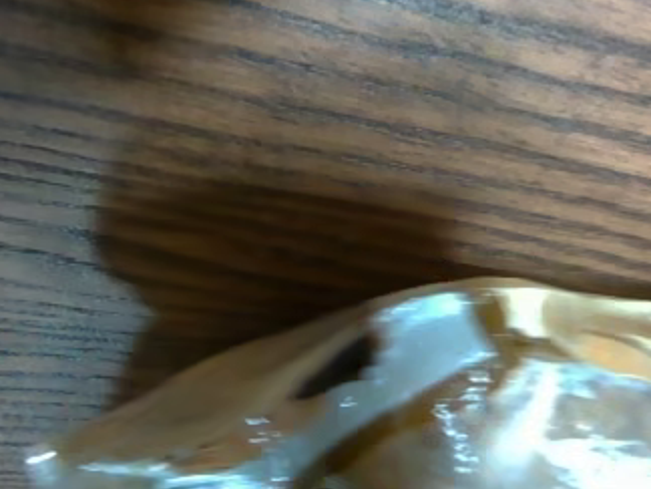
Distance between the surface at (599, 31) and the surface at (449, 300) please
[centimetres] About 4.4 cm
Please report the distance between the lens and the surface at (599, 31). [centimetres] About 8.9 cm
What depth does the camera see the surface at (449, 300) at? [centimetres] About 10.2 cm
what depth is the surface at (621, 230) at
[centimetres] About 10.8 cm
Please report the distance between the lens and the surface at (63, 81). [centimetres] About 8.5 cm
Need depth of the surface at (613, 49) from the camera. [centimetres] About 9.0 cm
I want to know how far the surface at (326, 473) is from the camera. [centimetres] About 10.3 cm
